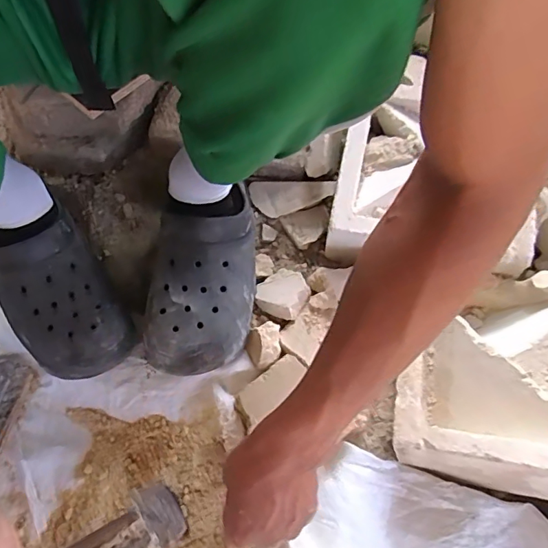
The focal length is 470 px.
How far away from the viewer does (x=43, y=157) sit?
588mm

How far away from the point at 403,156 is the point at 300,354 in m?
0.255

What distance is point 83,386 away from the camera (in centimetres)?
50.3

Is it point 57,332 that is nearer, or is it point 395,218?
point 395,218

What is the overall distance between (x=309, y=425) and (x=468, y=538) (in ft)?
0.841

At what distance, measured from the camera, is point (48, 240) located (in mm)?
471

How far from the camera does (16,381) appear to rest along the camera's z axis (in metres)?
0.492

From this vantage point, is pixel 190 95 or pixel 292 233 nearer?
pixel 190 95

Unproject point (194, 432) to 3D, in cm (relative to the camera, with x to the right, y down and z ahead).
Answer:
(-8.8, 16.7, 49.9)

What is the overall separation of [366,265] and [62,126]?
1.414ft

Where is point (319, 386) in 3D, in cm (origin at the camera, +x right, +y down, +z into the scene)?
(2.8, 7.8, 34.2)

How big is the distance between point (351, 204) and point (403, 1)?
0.357 meters

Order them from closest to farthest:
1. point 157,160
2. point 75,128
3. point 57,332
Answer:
point 57,332 < point 75,128 < point 157,160

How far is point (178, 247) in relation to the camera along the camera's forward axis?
49.2 cm

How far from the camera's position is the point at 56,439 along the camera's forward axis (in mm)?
502

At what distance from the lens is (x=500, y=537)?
1.657 feet

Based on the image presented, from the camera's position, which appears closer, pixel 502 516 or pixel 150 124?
pixel 502 516

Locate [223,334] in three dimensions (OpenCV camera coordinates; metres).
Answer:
(-0.056, 0.061, 0.482)

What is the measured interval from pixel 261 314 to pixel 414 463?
8.50 inches

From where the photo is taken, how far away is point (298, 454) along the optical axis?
35.4 cm

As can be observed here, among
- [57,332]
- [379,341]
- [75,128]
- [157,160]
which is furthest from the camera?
[157,160]

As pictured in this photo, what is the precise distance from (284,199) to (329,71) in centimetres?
38.8

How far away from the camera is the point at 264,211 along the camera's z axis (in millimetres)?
611
